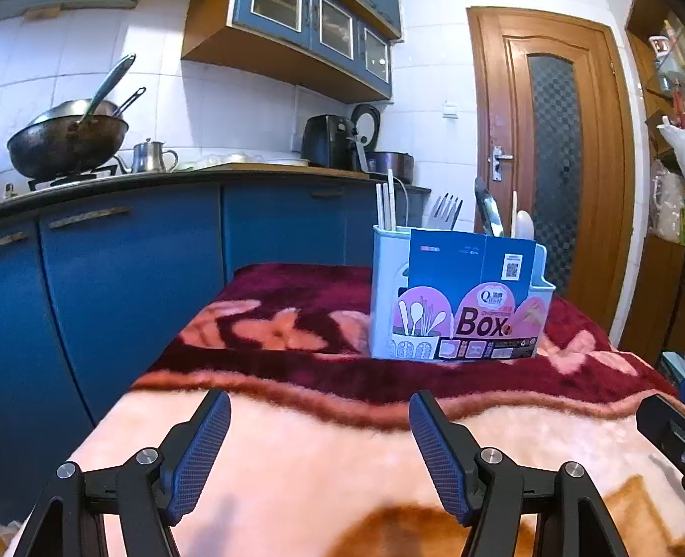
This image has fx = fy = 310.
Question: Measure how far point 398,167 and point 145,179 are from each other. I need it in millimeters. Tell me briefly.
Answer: The straight-line distance between point 398,167 and point 145,179 is 1220 millimetres.

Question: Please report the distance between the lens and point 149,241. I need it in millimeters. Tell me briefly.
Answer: Point 149,241 has a depth from the camera of 480 millimetres.

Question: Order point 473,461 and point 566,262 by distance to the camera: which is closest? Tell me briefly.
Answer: Of point 473,461 and point 566,262, the lower depth value goes to point 473,461.

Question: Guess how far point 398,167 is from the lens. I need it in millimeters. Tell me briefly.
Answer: In this image, the depth of point 398,167 is roughly 1426 millimetres.

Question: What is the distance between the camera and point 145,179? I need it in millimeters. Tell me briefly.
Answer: Point 145,179 has a depth from the camera of 435 millimetres.

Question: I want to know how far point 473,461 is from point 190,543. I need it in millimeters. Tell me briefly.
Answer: From point 473,461 to point 190,543 it is 129 millimetres.

